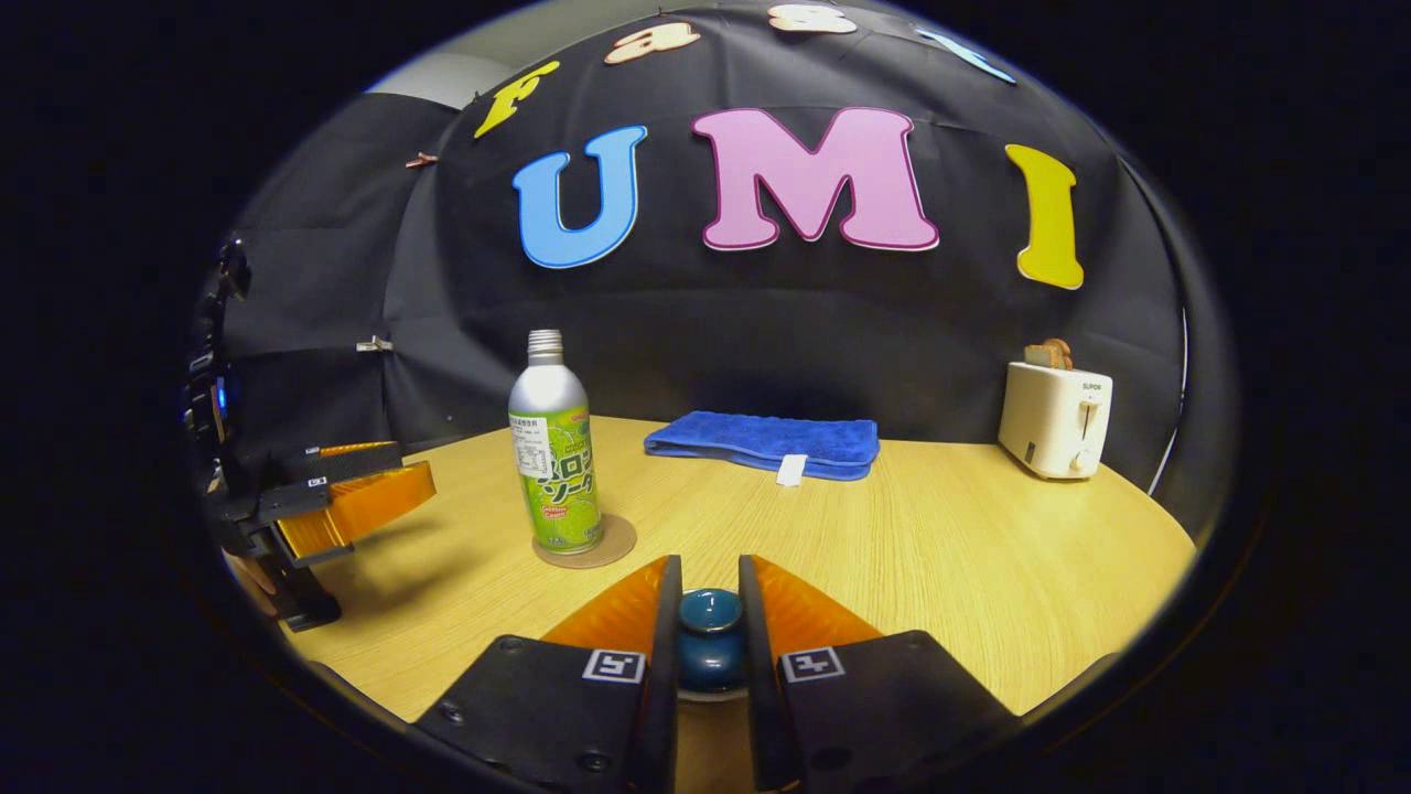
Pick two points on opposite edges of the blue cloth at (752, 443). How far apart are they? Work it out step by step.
Physical size ≈ 37.1 cm
Edge pixels: (646, 438), (879, 451)
Apparent size = √((879 - 646)² + (451 - 438)²) = 233 px
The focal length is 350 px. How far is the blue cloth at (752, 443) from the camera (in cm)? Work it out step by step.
Distance from the camera = focal length · physical size / apparent size = 350 · 37.1 / 233 = 55.7 cm
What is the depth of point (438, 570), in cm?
20.7
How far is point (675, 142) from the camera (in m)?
0.45
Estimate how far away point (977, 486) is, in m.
0.36
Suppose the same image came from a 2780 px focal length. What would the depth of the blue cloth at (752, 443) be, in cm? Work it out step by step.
Distance from the camera = focal length · physical size / apparent size = 2780 · 37.1 / 233 = 442.7 cm
